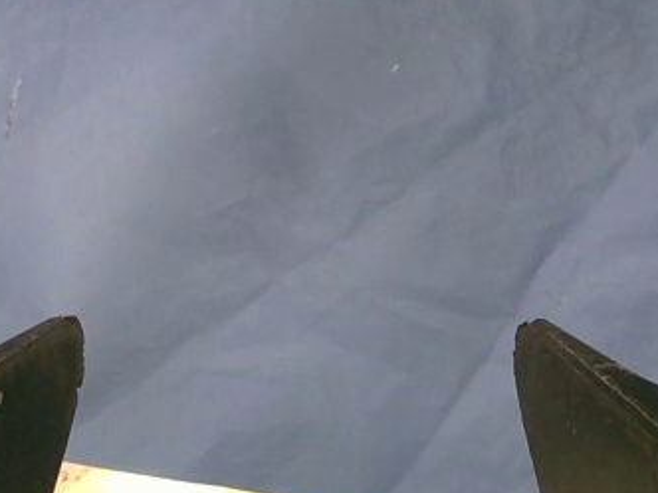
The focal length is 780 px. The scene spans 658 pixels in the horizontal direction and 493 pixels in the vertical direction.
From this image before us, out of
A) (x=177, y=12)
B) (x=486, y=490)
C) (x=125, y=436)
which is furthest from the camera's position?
(x=486, y=490)

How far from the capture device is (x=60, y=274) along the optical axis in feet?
0.960

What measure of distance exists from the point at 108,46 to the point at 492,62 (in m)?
0.146

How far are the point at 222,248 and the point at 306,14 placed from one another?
0.308ft

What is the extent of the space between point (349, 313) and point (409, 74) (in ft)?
0.318

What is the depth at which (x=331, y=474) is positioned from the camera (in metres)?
0.322

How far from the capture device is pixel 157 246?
0.296m

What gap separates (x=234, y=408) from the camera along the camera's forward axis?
311mm

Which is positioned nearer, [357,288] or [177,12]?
[177,12]

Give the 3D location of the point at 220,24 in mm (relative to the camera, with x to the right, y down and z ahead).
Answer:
(-40, -82, 286)

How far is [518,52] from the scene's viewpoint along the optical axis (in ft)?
0.997

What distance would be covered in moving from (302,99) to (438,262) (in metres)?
0.085

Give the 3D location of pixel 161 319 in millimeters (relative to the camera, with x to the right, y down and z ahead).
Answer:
(-65, 28, 301)

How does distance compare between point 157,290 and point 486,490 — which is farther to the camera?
point 486,490

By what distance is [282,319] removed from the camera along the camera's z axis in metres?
0.308

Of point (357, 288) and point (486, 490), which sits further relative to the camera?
point (486, 490)

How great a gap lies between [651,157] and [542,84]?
57 millimetres

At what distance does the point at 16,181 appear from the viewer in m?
0.285

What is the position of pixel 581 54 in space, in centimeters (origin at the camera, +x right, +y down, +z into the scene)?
(10.1, -7.7, 30.8)

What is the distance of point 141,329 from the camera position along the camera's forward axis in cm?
30.1

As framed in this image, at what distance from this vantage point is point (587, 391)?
0.110m

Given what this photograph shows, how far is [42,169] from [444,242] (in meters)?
0.157

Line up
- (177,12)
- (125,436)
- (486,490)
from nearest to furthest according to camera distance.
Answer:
(177,12) < (125,436) < (486,490)
